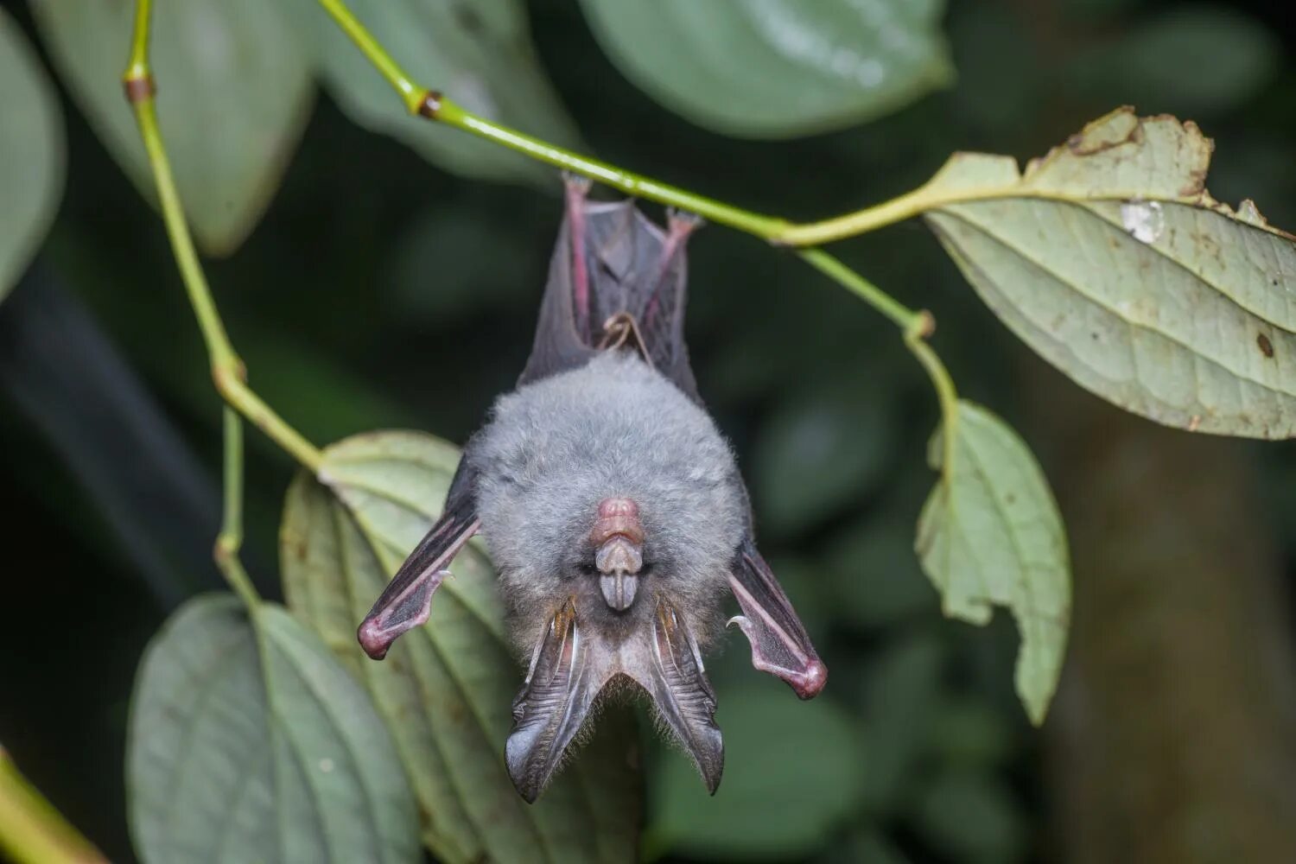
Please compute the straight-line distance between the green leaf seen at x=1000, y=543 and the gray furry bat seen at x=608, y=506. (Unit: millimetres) 66 millimetres
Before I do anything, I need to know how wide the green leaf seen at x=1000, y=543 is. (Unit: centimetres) 2.2 centimetres
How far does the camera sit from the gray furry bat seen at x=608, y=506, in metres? 0.274 metres
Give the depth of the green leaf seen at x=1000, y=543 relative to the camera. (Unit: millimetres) 301 millimetres
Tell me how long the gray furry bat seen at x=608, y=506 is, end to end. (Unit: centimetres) 9.2 centimetres
